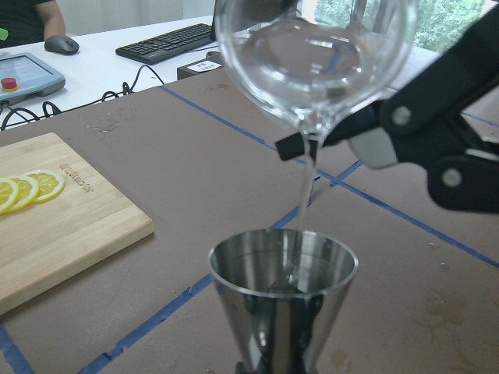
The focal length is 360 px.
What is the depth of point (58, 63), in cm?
99.8
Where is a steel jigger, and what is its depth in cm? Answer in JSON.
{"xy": [281, 280], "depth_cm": 14.4}
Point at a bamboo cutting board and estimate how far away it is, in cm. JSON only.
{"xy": [56, 238], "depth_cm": 35.0}
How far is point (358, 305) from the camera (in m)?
0.340
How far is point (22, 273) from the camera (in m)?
0.314
